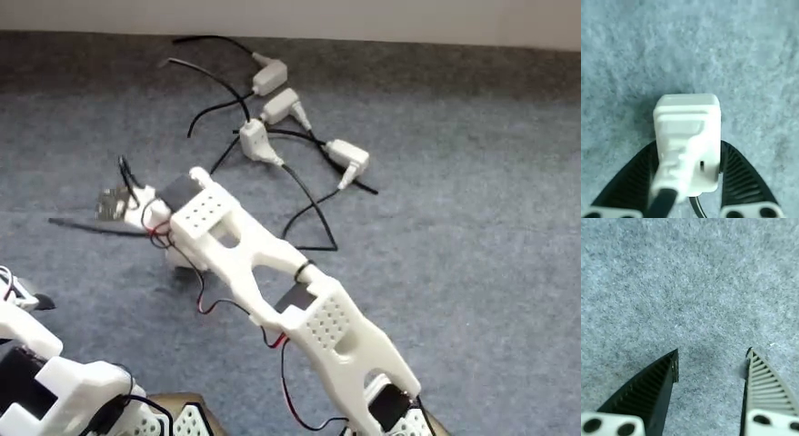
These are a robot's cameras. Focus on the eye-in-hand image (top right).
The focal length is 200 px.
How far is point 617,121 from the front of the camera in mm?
128

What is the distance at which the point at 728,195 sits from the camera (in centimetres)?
8.4

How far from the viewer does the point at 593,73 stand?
0.117 m

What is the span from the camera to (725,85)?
4.78 inches

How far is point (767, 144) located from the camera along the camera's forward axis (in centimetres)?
13.8

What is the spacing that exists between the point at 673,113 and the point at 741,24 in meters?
0.061

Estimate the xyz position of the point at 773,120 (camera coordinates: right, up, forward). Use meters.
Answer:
(0.054, -0.008, 0.131)

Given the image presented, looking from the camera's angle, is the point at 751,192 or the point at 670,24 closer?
the point at 751,192

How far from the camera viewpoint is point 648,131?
0.431ft

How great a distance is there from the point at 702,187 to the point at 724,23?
0.289 ft

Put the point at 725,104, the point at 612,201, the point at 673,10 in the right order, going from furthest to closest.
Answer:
the point at 725,104, the point at 673,10, the point at 612,201

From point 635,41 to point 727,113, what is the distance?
68mm

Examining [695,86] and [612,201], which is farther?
[695,86]

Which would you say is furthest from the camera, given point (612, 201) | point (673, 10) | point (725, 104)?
point (725, 104)

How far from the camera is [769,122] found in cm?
13.2

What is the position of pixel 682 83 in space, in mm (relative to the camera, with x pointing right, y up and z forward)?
(-4, 15, 120)

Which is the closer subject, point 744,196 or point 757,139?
point 744,196

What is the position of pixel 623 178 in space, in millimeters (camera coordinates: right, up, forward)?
(-29, -30, 90)

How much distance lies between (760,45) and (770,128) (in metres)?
0.054

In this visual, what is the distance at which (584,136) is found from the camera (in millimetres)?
131

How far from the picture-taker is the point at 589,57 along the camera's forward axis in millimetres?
113

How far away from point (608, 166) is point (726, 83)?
0.095m
